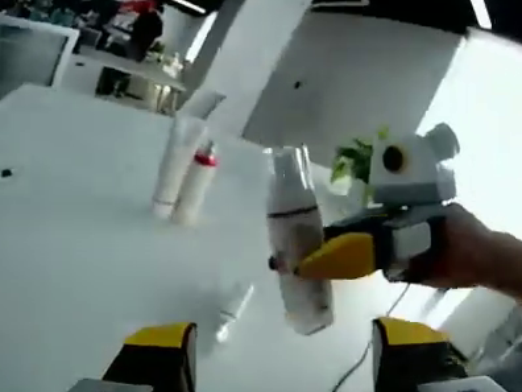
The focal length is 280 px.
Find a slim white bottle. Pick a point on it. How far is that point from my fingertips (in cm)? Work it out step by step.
Where the fingertips would meet: pixel (283, 303), depth ≈ 12.4 cm
Slim white bottle: pixel (297, 228), depth ≈ 16.6 cm
Forward = object depth − fingertip depth = 16.6 − 12.4 = 4.2 cm
Right of the fingertips ≈ 0.8 cm
Down from the fingertips ≈ -3.0 cm
Total distance = √(forward² + right² + down²) = √(4.2² + 0.8² + (-3.0)²) = 5.2 cm
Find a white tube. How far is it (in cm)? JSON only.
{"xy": [187, 130], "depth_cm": 40.3}
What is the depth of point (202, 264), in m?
0.41
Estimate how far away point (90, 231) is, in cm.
32.5
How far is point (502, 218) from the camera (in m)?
1.81
